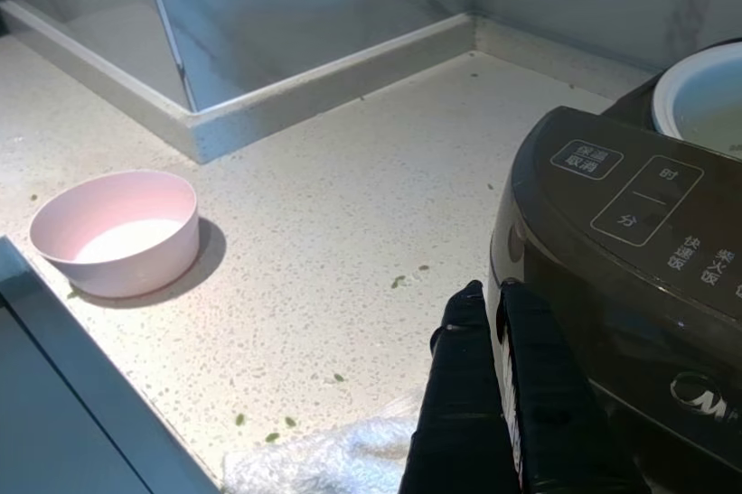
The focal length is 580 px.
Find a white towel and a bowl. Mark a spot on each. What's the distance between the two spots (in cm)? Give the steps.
White towel: pixel (314, 483), depth ≈ 30.3 cm
Bowl: pixel (117, 226), depth ≈ 48.4 cm
Offset across the image ≈ 26.8 cm
Depth offset = 48.4 - 30.3 = 18.1 cm
Straight-line distance = √(offset across the image² + depth offset²) = √(26.8² + 18.1²) = 32.3 cm
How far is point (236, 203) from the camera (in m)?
0.525
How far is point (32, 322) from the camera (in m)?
0.558
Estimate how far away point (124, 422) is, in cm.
69.8
